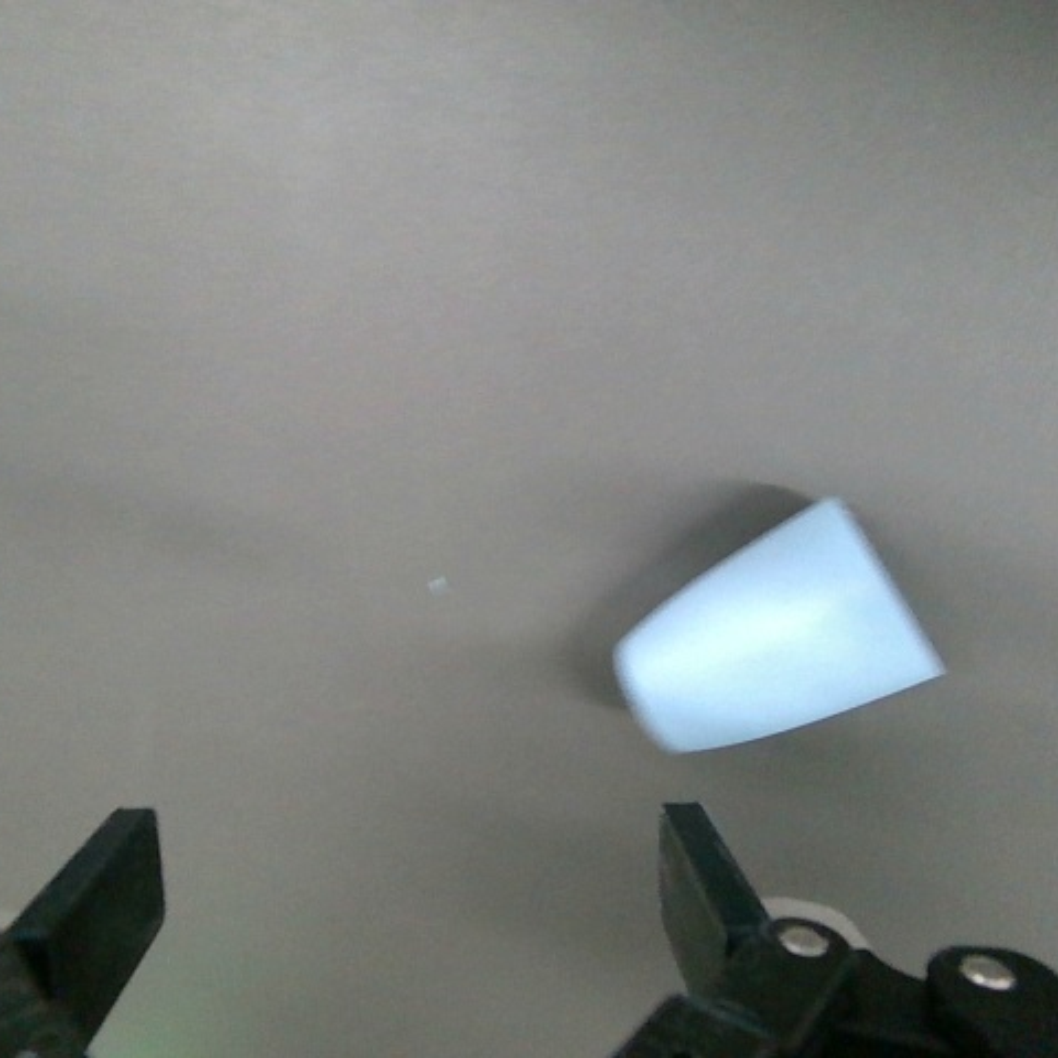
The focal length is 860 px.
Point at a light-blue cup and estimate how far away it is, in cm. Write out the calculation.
Location: (792, 633)
Edges: (714, 567), (808, 722)
Span in pixels = sqrt((808 - 714)^2 + (722 - 567)^2) = 181 px
True span ≈ 7.0 cm
Depth = focal length * true span / span in pixels = 860 * 7.0 / 181 = 33.3 cm
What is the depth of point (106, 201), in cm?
36.8
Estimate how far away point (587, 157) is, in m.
0.337
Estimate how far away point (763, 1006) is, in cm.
9.3
